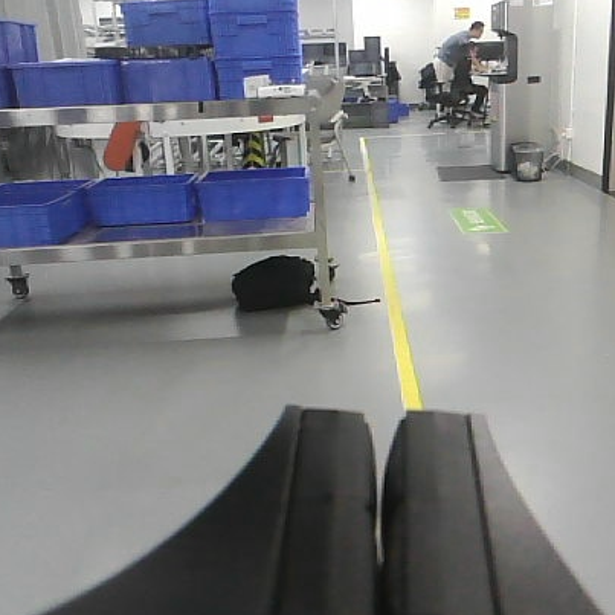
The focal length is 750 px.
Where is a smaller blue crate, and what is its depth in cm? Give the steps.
Pixel: (121, 200)
Opposite edges: (87, 203), (194, 198)
Apparent size = √((194 − 87)² + (203 − 198)²) = 107 px
Real size ≈ 41.4 cm
Distance from the camera = focal length × real size / apparent size = 750 × 41.4 / 107 = 290.2 cm
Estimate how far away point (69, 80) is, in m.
2.550
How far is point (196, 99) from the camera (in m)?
2.659
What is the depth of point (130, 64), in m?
2.602
